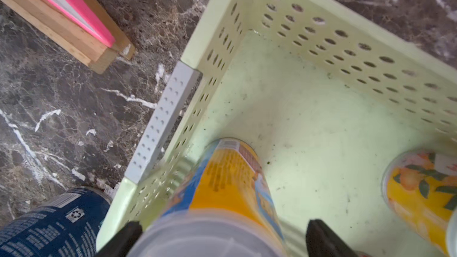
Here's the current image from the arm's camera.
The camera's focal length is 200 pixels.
(1) you're the gripper. is the pale green basket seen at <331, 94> less than 0.3 metres from your fingertips? Reply YES or NO.
Solution: YES.
(2) Left or right of the claw is the orange-label can seen at <429, 180>?
Solution: Right.
(3) What is the projected distance from the fingertips to the orange-label can seen at <429, 180> along the approach direction?
Solution: 0.05 metres.
